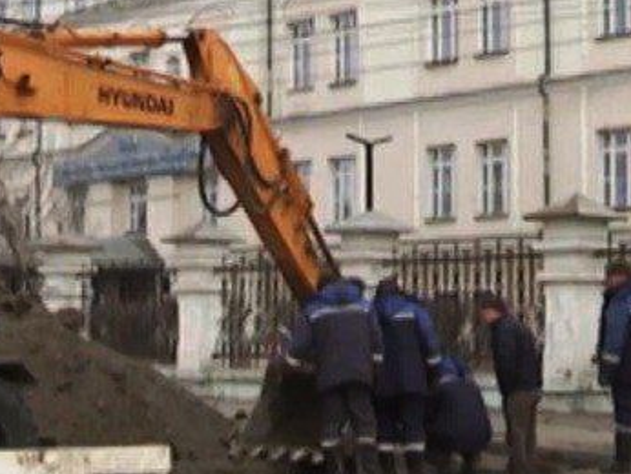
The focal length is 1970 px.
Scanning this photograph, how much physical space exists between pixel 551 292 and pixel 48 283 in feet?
34.5

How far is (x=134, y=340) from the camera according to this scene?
30.7 m

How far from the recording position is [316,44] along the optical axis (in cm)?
5019

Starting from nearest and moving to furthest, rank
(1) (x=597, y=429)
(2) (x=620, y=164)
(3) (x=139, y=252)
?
(1) (x=597, y=429) → (2) (x=620, y=164) → (3) (x=139, y=252)

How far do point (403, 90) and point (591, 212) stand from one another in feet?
79.5

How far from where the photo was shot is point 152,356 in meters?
30.2

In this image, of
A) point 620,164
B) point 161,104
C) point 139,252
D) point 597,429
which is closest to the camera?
point 161,104

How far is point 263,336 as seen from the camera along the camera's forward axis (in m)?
28.2

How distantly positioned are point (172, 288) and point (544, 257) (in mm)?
7356

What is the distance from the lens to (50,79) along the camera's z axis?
17.0 meters

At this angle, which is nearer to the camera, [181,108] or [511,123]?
[181,108]

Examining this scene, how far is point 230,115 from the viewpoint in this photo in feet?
60.6

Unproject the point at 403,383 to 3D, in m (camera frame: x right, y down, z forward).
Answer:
(0.71, 1.18, 15.90)

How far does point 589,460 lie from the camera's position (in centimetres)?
1844

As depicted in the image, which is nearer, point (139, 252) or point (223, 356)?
point (223, 356)

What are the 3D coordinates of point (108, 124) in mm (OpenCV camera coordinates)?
(-1843, -999, 17536)

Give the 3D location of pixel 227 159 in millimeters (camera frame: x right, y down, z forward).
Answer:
(-840, -735, 18703)

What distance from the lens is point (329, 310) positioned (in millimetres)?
15591

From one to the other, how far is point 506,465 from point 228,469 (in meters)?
2.65

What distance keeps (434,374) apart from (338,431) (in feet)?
3.60

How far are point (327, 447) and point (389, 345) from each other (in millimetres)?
1031

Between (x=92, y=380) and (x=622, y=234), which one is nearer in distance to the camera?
(x=92, y=380)

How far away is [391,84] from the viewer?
4798 cm
